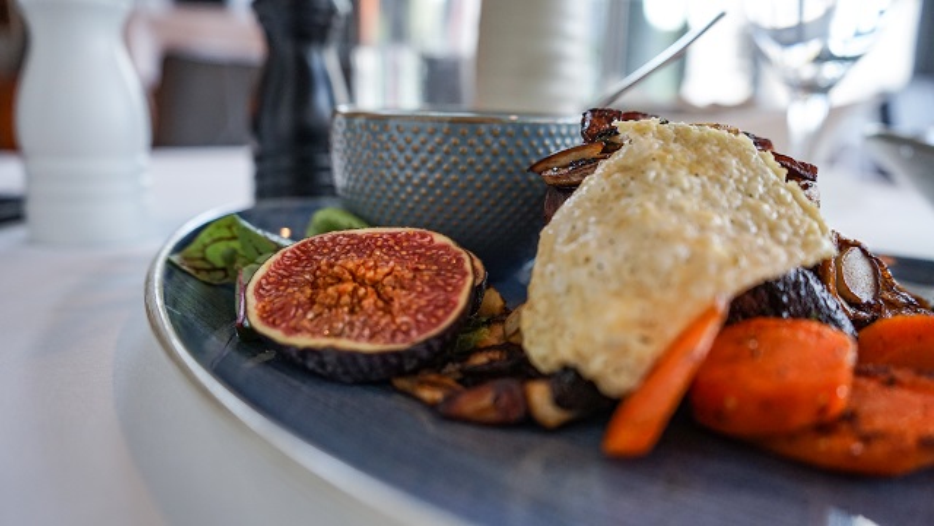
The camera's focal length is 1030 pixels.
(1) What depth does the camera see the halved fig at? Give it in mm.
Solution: Close to 254 millimeters.
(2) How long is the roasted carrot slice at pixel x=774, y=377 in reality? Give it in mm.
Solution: 35 millimeters.
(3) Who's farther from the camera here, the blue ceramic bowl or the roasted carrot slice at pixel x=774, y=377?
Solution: Probably the blue ceramic bowl.
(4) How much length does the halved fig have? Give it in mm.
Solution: About 57 millimeters.
